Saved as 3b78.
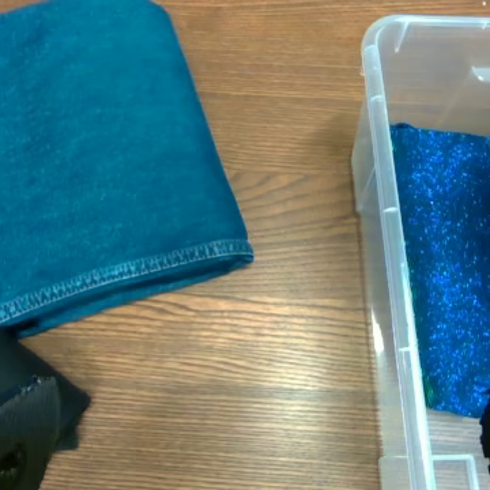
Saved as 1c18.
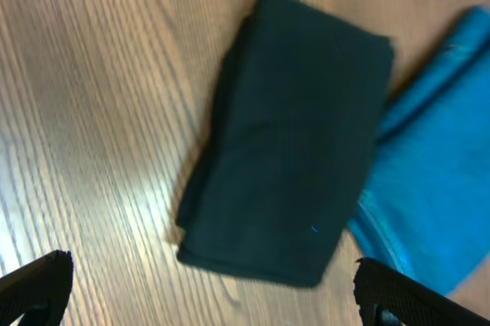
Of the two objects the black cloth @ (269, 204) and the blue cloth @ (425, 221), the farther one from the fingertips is the blue cloth.
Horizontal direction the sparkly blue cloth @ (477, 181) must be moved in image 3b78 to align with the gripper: left.
